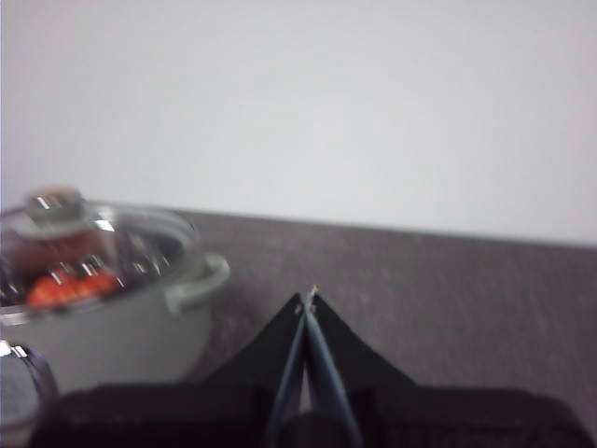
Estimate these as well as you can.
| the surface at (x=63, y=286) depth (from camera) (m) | 0.395 |
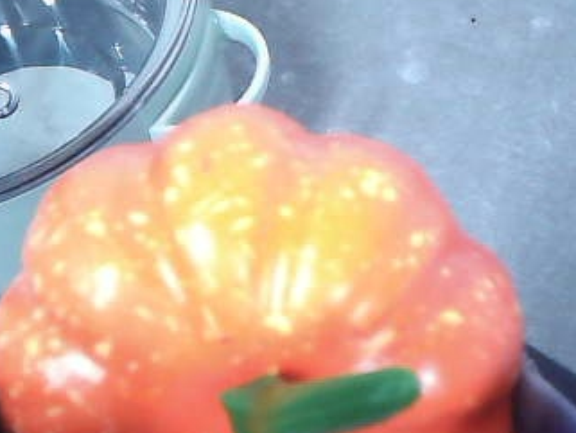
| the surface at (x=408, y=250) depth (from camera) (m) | 0.103 |
